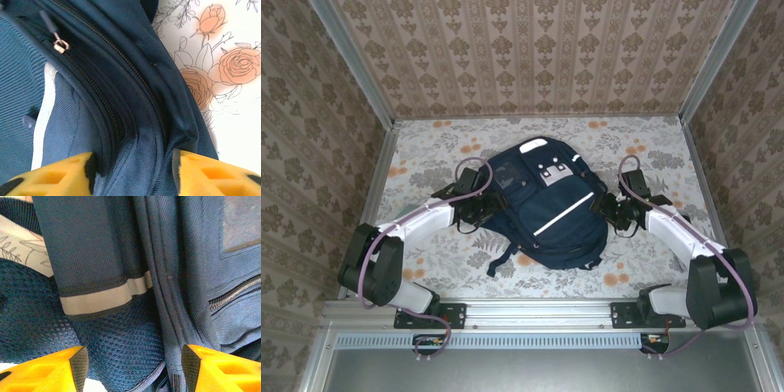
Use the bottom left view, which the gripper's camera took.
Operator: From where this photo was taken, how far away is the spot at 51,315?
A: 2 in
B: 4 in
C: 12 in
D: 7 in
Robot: B
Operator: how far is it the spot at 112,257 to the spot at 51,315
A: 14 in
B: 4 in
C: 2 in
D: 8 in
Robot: C
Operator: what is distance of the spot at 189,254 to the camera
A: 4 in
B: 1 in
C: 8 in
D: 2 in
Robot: A
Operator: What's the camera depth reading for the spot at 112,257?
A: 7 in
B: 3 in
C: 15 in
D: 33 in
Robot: B
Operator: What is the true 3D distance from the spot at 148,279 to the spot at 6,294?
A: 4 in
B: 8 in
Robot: A
